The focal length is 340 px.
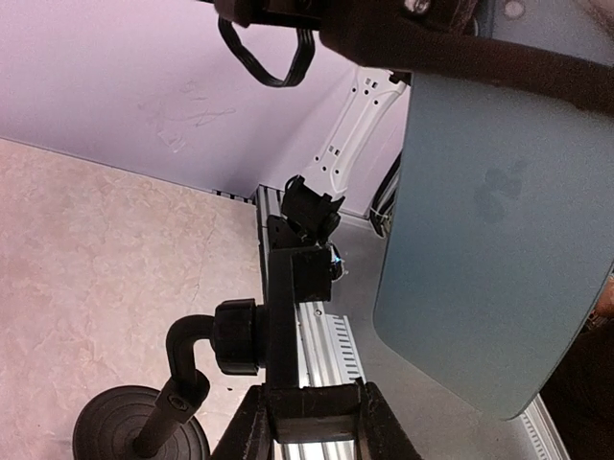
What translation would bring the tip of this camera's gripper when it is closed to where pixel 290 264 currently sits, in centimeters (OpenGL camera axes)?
(-0.8, 3.8, -3.2)

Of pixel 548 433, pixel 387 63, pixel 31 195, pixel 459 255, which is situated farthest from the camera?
pixel 548 433

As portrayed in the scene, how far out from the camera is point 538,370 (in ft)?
0.26

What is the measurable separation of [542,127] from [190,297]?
1.430 ft

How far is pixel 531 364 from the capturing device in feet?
0.26

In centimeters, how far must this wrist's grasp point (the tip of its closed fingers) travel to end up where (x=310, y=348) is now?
36.8

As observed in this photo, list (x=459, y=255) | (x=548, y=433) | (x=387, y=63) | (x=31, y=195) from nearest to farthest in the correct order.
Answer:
(x=387, y=63), (x=459, y=255), (x=31, y=195), (x=548, y=433)

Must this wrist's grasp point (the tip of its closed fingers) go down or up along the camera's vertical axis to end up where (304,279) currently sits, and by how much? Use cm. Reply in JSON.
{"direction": "up", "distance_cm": 3.2}

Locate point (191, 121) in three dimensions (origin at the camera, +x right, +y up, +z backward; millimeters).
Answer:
(-231, 217, -622)

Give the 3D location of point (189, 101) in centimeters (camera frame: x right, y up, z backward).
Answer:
(-22.9, 25.1, -59.7)

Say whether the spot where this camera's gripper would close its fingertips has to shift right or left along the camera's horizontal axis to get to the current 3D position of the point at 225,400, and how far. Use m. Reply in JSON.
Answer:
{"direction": "left", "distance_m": 0.092}

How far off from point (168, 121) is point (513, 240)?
2.188 ft

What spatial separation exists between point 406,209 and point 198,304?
14.94 inches

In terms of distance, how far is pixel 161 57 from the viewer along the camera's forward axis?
53.0 cm

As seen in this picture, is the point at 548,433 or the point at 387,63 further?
the point at 548,433

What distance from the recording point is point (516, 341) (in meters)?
0.08

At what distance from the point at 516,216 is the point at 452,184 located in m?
0.02

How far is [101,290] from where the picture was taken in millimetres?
366

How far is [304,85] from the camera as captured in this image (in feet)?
2.02

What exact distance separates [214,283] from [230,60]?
40.1cm

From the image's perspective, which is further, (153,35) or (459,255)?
(153,35)

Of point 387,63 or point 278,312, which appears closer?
point 387,63

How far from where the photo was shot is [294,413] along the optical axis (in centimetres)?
7.5

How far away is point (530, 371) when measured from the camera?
8.1 centimetres

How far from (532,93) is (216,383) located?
0.38 m

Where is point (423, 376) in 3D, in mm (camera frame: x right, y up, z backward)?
(184, -232, -487)

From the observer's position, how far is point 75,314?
0.32 m
